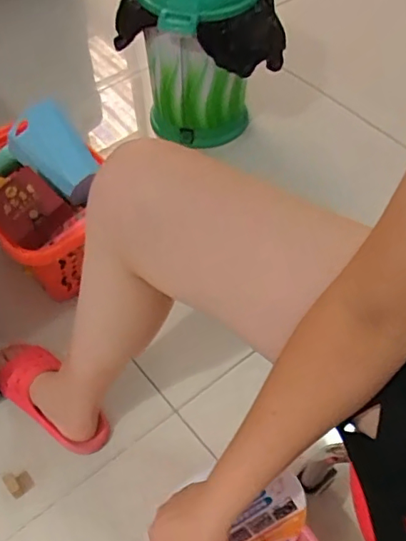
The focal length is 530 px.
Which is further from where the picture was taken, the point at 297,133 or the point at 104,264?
the point at 297,133

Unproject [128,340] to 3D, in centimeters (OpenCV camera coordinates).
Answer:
(-9.0, 8.5, 62.7)

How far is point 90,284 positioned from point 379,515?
0.38 metres

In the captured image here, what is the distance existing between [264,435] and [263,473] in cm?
3.7

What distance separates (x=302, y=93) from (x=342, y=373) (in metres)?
1.19

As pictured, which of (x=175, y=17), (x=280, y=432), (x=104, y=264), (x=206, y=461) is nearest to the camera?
(x=280, y=432)

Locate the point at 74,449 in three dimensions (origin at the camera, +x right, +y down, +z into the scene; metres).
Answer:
(-0.206, 0.287, 0.819)

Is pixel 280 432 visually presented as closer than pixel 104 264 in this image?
Yes

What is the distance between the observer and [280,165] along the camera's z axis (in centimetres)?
149.8

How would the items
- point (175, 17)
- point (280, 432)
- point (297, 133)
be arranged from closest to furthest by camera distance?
1. point (280, 432)
2. point (175, 17)
3. point (297, 133)

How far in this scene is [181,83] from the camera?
1.19 m

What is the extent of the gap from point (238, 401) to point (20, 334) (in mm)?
609

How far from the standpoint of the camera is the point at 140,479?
0.81 meters

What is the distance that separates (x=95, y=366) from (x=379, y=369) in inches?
13.91

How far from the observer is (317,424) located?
44.3 centimetres

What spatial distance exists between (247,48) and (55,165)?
458mm

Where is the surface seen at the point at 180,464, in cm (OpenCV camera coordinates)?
(-3.7, 31.7, 83.5)

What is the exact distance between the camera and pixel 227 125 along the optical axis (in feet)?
4.41

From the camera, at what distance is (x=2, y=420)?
861 mm

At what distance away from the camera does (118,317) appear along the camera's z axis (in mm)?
589

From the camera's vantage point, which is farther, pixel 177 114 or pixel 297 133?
pixel 297 133

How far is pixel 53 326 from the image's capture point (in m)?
0.98

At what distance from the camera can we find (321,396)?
1.421 ft
